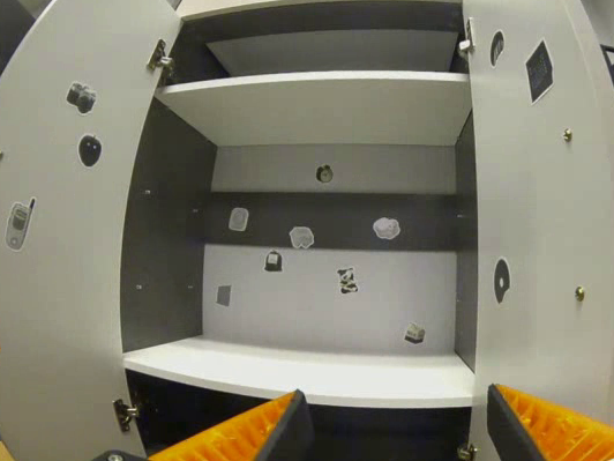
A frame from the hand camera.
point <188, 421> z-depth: 62.5 centimeters
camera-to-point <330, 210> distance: 74.7 centimeters
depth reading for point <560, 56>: 16.9 centimeters
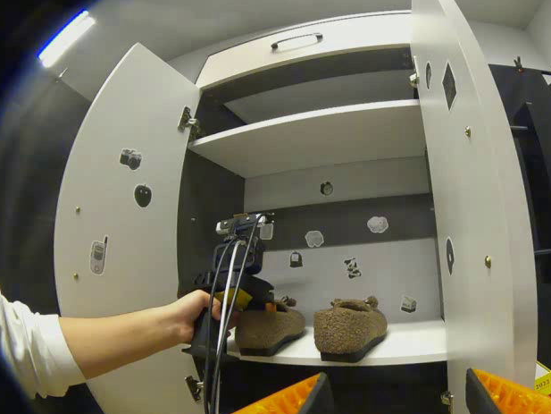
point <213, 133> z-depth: 71.9 centimeters
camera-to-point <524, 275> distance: 10.0 centimeters
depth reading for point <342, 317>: 37.3 centimeters
